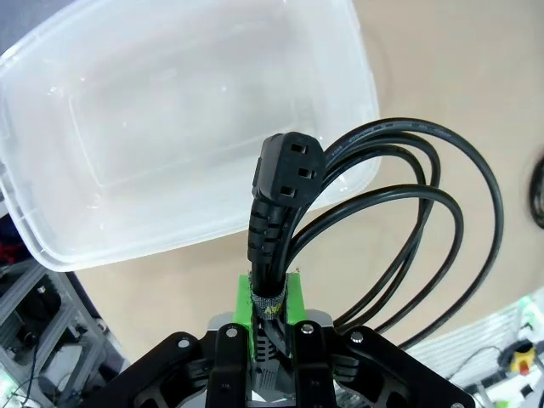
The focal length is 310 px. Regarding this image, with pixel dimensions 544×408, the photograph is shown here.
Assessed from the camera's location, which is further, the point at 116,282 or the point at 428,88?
the point at 116,282

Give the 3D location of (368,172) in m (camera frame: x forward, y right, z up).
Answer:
(0.219, 0.072, 0.027)

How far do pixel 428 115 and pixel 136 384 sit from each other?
1.205 feet

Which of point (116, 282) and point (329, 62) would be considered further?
point (116, 282)

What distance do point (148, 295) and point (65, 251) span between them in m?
0.165

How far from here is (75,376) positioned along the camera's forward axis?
1132mm

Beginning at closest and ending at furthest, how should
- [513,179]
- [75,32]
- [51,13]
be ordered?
[75,32], [51,13], [513,179]

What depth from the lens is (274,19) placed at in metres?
0.263

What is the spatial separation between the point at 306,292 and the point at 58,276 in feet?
4.264

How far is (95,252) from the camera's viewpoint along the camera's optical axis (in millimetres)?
247

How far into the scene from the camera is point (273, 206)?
11.0cm

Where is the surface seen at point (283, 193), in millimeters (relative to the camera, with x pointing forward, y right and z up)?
(107, 4, 5)

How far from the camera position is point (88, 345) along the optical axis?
4.219 ft

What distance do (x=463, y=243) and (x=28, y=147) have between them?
0.564 m

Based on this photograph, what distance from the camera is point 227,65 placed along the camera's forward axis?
281mm

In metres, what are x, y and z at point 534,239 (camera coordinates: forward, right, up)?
(0.394, 0.458, -0.053)

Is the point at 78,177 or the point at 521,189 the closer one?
the point at 78,177

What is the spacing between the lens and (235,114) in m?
0.302

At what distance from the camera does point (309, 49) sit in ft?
0.883

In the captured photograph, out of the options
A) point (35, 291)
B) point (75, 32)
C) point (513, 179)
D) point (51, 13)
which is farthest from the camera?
point (35, 291)

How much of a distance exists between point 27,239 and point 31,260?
1.273m

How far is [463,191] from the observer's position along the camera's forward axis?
355 millimetres

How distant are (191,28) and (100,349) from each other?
1.626 metres
